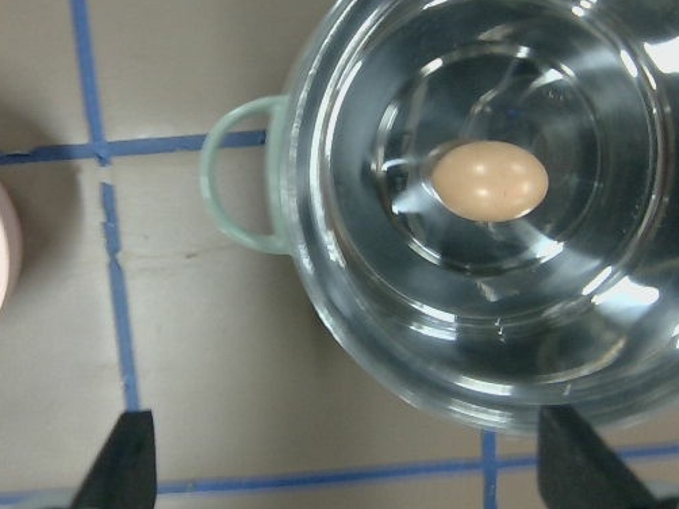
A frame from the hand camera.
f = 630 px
To drag the pot at pixel (547, 20) across to the tan egg, does it go up or down in the image?
down
Is the tan egg narrower than a width of 6.5 cm?
Yep.
camera fixed. does the tan egg move left or right to get centred horizontally?
left
